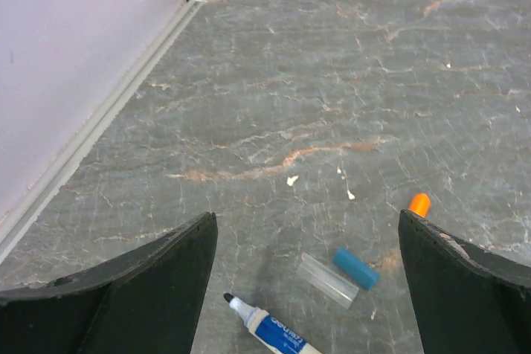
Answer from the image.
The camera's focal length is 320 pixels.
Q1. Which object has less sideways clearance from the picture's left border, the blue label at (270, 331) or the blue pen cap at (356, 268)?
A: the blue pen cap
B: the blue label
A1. B

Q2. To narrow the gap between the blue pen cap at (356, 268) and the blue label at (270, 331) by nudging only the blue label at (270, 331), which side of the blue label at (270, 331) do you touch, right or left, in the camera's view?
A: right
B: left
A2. B

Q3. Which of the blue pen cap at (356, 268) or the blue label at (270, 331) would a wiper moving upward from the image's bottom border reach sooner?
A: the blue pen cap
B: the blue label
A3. B

